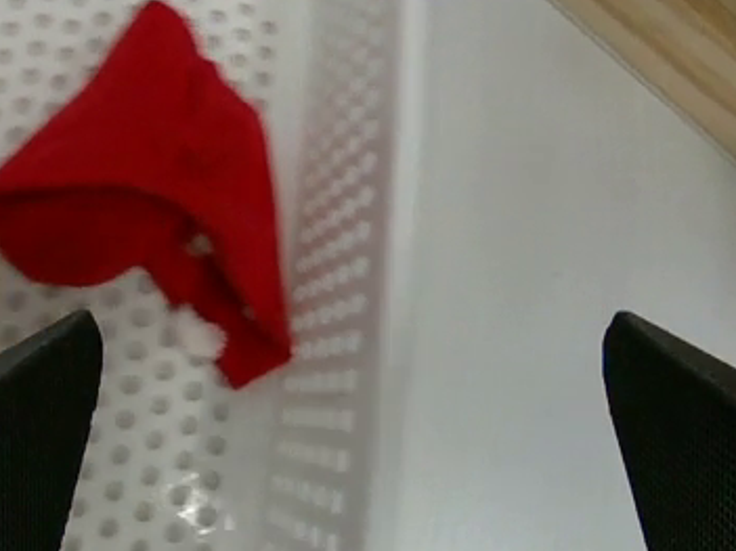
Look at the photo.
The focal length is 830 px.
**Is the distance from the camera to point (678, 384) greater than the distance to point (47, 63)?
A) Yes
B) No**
B) No

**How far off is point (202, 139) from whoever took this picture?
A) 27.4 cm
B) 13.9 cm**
A) 27.4 cm

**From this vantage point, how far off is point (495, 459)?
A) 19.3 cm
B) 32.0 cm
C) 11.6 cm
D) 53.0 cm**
B) 32.0 cm

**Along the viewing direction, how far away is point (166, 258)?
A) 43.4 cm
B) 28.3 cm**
B) 28.3 cm

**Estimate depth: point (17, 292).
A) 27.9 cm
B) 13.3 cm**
A) 27.9 cm

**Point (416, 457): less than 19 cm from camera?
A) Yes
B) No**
B) No

